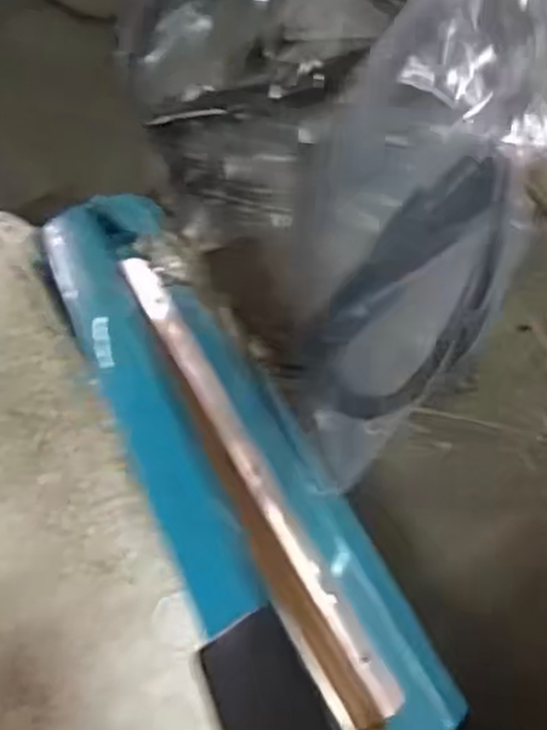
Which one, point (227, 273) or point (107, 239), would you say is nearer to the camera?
point (107, 239)

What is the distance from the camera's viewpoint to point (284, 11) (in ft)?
1.934

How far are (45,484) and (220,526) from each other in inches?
7.09

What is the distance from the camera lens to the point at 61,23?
2.138 feet

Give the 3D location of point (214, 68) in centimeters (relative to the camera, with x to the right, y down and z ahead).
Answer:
(-4.3, -22.1, 61.2)

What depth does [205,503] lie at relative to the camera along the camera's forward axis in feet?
1.350

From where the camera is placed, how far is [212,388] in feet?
1.692

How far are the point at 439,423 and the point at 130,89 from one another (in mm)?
334

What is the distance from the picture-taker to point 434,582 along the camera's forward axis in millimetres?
579

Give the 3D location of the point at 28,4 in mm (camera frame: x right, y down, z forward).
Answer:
(-187, -281, 656)

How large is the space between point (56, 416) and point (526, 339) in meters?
0.307

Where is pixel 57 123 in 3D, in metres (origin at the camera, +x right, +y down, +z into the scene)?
(-0.158, -0.184, 0.645)

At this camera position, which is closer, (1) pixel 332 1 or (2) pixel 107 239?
(2) pixel 107 239

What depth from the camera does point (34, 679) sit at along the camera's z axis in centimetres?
53.2

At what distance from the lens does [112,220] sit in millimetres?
528

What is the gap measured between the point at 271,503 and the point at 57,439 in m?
0.143

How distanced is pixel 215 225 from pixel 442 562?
0.280 m

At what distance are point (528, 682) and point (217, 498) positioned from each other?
11.13 inches

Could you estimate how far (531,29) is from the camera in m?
0.446

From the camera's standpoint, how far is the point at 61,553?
54.1 centimetres
